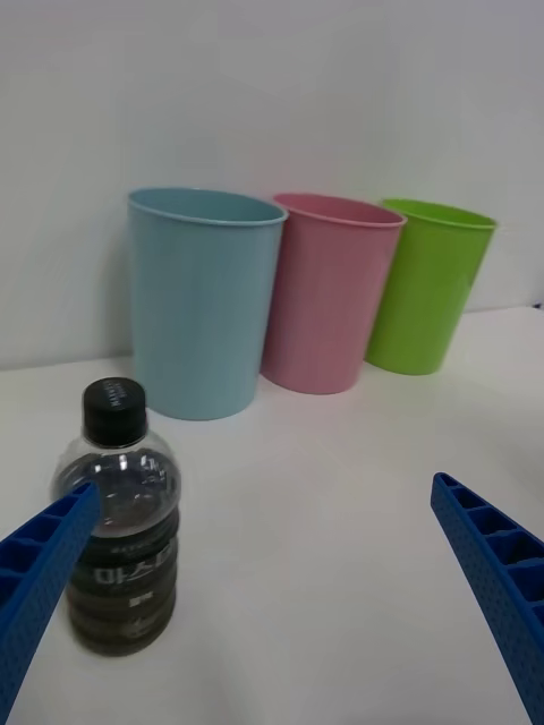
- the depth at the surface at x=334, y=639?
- 29.5 cm
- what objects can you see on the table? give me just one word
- bins, bottle
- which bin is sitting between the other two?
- the pink one
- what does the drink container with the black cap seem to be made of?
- clear plastic
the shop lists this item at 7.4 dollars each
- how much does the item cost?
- 7.4 dollars
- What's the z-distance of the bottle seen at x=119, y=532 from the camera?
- 22.1 cm
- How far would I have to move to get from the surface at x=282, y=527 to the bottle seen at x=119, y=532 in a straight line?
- 18.5 cm
